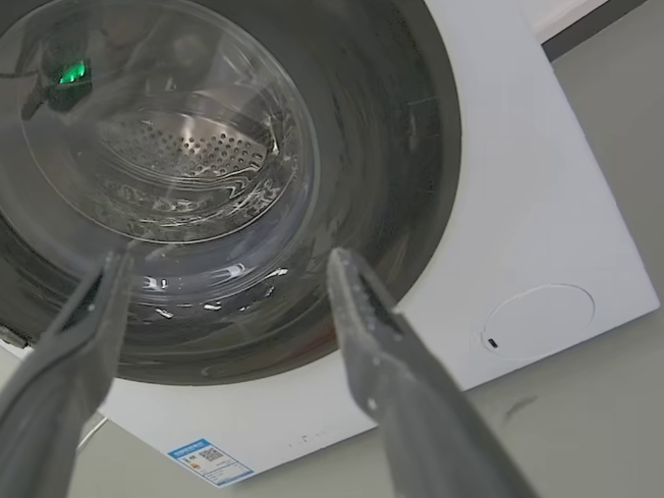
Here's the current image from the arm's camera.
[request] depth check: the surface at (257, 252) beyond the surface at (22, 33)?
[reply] yes
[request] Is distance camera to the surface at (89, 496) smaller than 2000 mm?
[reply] yes
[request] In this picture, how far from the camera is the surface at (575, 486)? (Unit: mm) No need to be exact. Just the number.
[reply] 566
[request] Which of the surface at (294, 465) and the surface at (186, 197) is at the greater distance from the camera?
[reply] surface at (294, 465)
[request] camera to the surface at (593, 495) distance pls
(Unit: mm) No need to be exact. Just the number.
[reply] 553
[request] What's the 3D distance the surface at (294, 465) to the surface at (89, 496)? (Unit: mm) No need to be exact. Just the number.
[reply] 549
